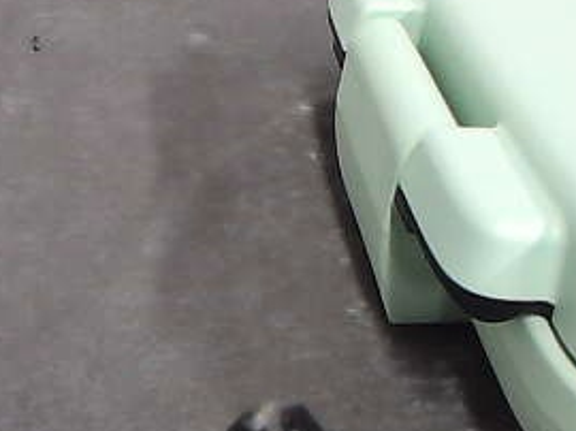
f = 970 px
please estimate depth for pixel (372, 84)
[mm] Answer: 302
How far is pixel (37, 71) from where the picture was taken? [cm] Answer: 42.2
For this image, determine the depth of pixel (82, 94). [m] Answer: 0.409
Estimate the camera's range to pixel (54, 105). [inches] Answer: 15.8
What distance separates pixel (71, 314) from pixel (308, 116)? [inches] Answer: 6.2
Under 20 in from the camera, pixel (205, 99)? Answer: Yes.
